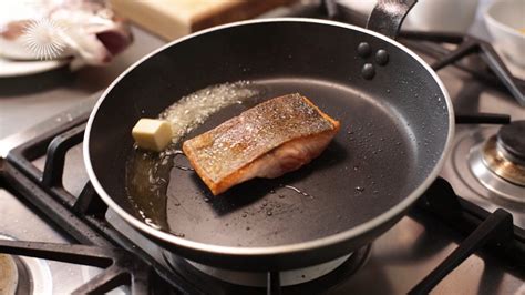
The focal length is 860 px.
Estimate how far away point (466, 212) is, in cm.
66.8
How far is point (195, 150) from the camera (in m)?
0.69
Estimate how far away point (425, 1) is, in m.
0.87
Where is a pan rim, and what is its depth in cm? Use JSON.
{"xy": [279, 247], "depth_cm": 55.6}
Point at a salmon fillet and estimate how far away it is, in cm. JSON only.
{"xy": [260, 142], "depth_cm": 68.6}
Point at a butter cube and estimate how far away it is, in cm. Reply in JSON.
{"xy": [152, 134], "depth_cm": 70.0}
